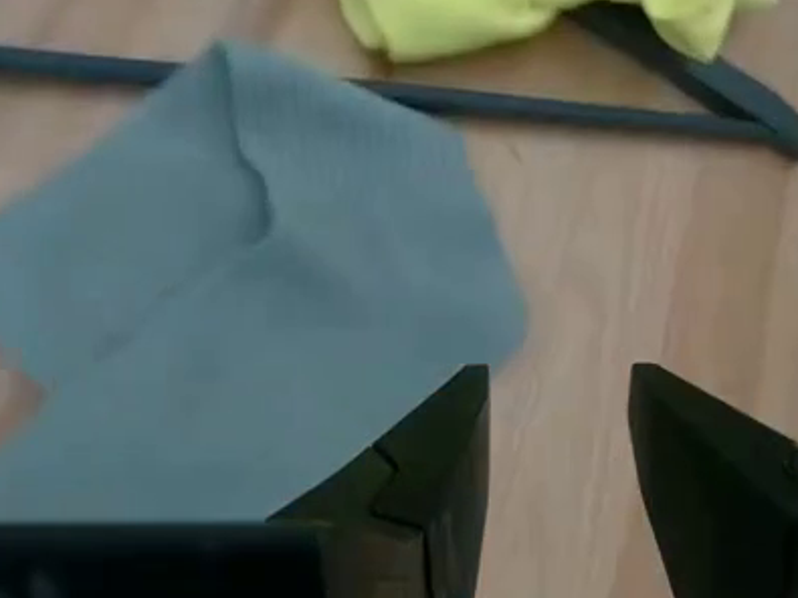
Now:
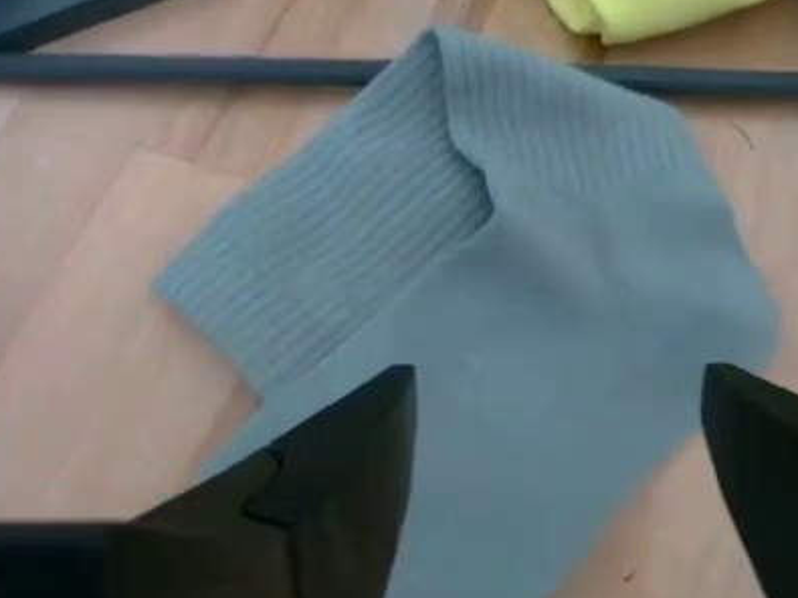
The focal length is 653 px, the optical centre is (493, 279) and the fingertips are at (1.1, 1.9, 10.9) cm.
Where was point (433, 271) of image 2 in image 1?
[216, 272]
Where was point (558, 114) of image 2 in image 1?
[343, 131]
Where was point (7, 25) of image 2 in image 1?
out of view
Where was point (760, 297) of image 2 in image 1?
[514, 297]
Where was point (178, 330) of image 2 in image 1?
out of view
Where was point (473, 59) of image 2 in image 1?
[262, 77]
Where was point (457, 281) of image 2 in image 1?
[239, 282]
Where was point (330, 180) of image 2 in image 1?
[114, 182]
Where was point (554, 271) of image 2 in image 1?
[331, 275]
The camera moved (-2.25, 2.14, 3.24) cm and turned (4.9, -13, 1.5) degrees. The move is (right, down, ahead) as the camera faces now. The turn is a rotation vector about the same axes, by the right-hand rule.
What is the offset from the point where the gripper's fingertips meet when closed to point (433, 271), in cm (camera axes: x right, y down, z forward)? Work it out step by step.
In image 1: (216, 272)
Lens distortion: small
With the camera's turn undone = (216, 272) rotated by (-4.9, 13, -1.5) degrees = (378, 332)
Disparity in y = 332 - 271 = 61 px
Pixels from centre = 332 - 279 = 53 px
Depth = (focal length * move down - pixels from centre * move ahead) / disparity = (653 * 2.14 - 53 * 3.24) / 61 = (1397.42 - 171.72) / 61 = 1225.7 / 61 = 20.1 cm
Right of the camera = (x - centre x) * depth / focal length = (433 - 493) * 20.1 / 653 = -1.8 cm
Down from the camera = (y - centre y) * depth / focal length = (271 - 279) * 20.1 / 653 = -0.2 cm
From the fingertips = (right, down, depth) - fingertips = (-1.8, -0.2, 20.1) - (1.1, 1.9, 10.9) = (-2.9, -2.1, 9.2) cm
Between the fingers? no
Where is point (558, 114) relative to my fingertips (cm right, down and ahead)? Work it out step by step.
In image 1: (343, 131)
Lens distortion: small
With the camera's turn undone = (343, 131) rotated by (-4.9, 13, -1.5) degrees = (492, 194)
Disparity in y = 194 - 114 = 80 px
Pixels from centre = 194 - 279 = -85 px
Depth = (focal length * move down - pixels from centre * move ahead) / disparity = (653 * 2.14 - (-85) * 3.24) / 80 = (1397.42 - (-275.4)) / 80 = 1672.82 / 80 = 20.9 cm
Right of the camera = (x - centre x) * depth / focal length = (558 - 493) * 20.9 / 653 = 2.1 cm
Down from the camera = (y - centre y) * depth / focal length = (114 - 279) * 20.9 / 653 = -5.3 cm
From the fingertips = (right, down, depth) - fingertips = (2.1, -5.3, 20.9) - (1.1, 1.9, 10.9) = (1.0, -7.2, 10.0) cm
Between the fingers? no
